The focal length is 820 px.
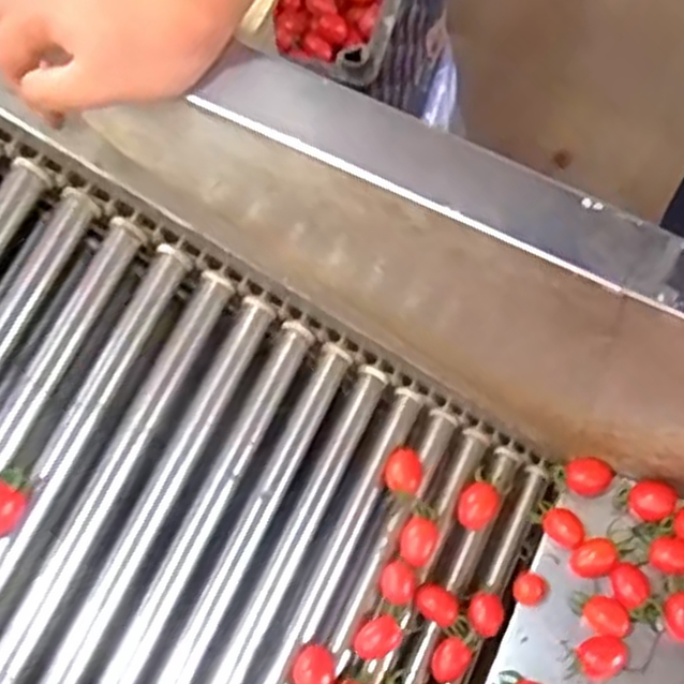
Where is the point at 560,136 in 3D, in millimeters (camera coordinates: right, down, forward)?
(341, -304, 1304)

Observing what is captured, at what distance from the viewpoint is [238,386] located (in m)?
0.584

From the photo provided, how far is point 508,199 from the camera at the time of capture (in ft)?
1.389

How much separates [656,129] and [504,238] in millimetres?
1063

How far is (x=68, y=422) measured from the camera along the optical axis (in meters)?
0.548

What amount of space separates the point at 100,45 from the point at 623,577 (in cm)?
44.4

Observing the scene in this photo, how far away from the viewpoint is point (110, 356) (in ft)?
1.854

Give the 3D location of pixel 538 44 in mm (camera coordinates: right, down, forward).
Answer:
(316, -449, 1361)

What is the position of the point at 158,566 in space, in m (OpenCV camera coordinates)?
(-0.118, 0.149, 0.544)

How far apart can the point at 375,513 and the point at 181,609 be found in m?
0.149

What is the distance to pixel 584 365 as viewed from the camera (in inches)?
18.86

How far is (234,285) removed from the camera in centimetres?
59.8

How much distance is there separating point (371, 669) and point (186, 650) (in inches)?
5.10

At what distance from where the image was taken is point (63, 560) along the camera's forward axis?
529mm

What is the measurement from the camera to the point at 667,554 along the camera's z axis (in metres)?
0.556

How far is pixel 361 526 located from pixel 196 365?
0.520 feet

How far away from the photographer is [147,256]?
587mm

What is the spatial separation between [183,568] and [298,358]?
0.541ft

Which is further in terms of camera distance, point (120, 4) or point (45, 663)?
point (45, 663)
